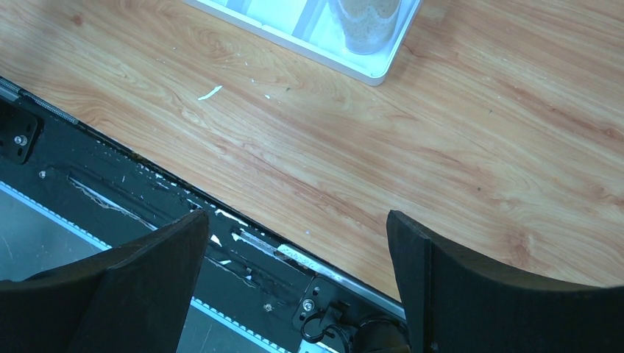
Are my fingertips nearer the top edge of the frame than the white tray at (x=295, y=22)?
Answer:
No.
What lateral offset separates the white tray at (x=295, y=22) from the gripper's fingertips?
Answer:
Measured left/right from the fingertips, the white tray at (x=295, y=22) sits 0.010m to the left.
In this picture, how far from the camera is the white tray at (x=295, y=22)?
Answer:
The z-distance from the camera to the white tray at (x=295, y=22) is 0.351m.
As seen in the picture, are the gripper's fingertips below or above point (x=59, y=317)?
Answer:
The gripper's fingertips appear above point (x=59, y=317) in the picture.
